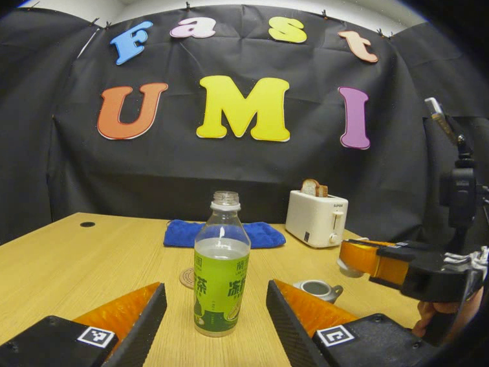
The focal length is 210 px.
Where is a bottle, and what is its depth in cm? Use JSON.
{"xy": [220, 276], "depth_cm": 17.5}
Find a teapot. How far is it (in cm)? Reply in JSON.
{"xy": [317, 289], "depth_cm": 21.7}
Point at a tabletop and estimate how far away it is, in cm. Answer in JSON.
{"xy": [73, 268], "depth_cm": 31.4}
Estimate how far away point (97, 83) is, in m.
0.66
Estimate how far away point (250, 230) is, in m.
0.59
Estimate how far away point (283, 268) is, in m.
0.40
